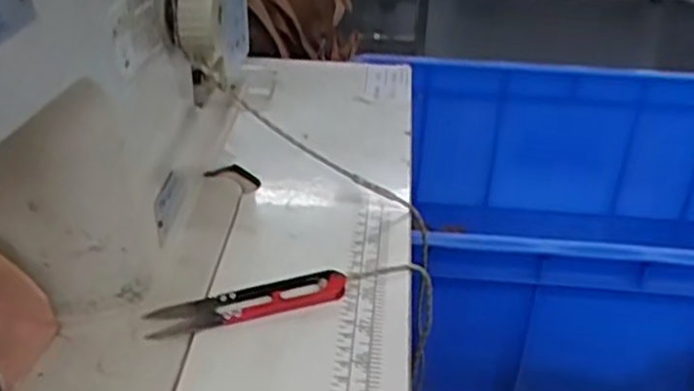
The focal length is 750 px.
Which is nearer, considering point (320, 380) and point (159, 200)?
point (320, 380)

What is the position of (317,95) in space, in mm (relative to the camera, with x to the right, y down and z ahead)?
(-25, -84, 623)

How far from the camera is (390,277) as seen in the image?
424 mm

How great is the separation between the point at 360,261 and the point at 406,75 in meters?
0.230

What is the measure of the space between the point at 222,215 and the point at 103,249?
115mm

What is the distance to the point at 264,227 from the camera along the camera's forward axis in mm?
464

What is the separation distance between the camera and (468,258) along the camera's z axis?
1.886ft

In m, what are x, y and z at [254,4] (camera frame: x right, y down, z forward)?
(-0.088, -0.182, 0.713)

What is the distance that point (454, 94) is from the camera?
88.1cm

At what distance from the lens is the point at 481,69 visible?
0.850 metres

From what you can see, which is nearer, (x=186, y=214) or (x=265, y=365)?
(x=265, y=365)

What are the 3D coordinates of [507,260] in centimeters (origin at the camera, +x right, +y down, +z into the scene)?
(12.3, 5.0, 57.2)

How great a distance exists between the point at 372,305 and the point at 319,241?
0.061 metres

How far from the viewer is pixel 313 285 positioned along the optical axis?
0.413m

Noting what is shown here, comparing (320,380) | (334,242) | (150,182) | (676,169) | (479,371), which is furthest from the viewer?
(676,169)

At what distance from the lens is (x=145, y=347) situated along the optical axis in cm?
37.8

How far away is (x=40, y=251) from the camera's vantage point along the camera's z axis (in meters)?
0.370

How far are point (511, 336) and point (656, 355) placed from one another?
12.0cm

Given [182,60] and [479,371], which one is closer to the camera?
[182,60]

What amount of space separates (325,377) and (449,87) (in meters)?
0.573

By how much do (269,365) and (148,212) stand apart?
0.105 m

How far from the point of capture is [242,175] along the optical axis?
0.514m

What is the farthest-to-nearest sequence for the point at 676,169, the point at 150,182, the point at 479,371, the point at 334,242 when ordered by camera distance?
1. the point at 676,169
2. the point at 479,371
3. the point at 334,242
4. the point at 150,182
